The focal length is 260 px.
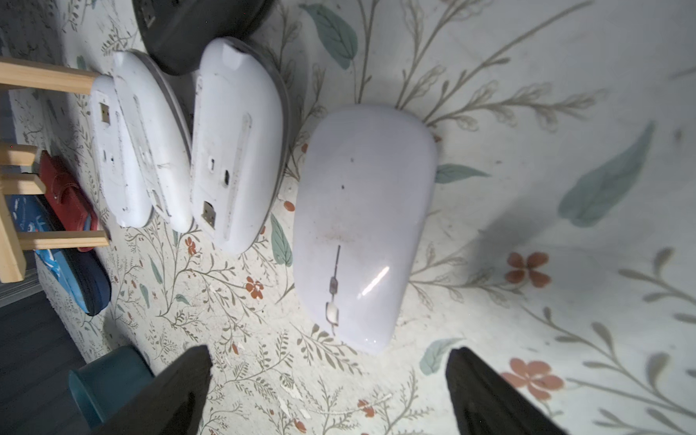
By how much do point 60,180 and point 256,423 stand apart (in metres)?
0.352

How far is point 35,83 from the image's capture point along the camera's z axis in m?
0.187

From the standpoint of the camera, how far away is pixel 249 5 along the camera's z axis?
9.9 centimetres

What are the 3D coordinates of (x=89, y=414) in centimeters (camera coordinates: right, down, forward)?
(-39.3, 27.9, 38.1)

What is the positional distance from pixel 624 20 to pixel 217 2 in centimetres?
13.4

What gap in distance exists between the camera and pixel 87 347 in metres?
0.580

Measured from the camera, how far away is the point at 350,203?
0.349ft

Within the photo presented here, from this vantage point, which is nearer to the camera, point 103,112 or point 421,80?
point 421,80

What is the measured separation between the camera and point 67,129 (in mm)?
282

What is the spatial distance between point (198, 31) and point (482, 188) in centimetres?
13.7

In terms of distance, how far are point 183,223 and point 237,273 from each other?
0.052 m

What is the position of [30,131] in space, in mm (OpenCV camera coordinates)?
(-461, -117, 348)

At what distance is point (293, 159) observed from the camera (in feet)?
0.473

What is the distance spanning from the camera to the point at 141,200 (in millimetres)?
198

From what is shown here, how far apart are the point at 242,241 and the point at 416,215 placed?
0.104 metres

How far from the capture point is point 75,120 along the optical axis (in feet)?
0.867

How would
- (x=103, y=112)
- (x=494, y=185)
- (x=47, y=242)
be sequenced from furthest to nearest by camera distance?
(x=47, y=242) > (x=103, y=112) > (x=494, y=185)

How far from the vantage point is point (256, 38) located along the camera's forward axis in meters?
0.131

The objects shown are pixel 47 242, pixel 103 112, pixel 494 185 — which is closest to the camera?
pixel 494 185

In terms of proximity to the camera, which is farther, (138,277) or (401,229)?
(138,277)

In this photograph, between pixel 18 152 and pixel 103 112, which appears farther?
pixel 18 152

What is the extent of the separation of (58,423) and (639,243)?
99.0cm

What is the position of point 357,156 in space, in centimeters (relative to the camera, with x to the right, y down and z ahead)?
(0.3, -2.2, 10.3)
